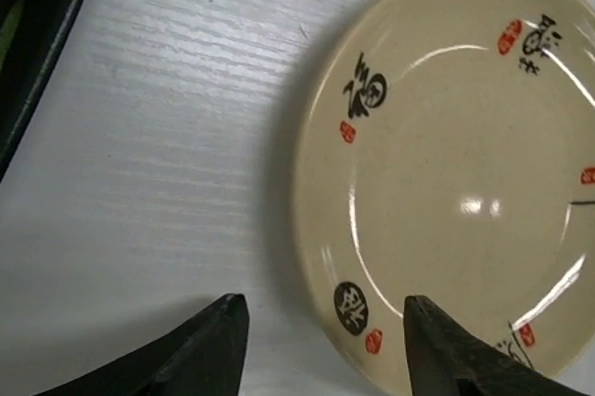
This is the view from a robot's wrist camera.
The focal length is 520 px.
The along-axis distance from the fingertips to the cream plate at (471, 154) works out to 2.3 inches.
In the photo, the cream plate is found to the right of the gripper.
